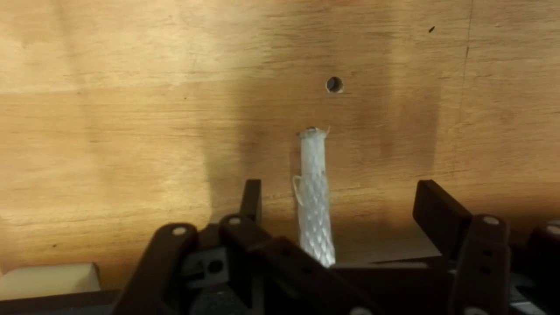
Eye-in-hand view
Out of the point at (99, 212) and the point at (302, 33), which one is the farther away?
The point at (99, 212).

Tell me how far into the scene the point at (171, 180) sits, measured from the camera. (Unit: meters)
0.213 m.

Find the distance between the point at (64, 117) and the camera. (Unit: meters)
0.198 m.

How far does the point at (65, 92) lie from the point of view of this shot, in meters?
0.194 m.

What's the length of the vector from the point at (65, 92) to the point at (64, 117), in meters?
0.016 m.

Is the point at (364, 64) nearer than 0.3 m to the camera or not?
Yes.

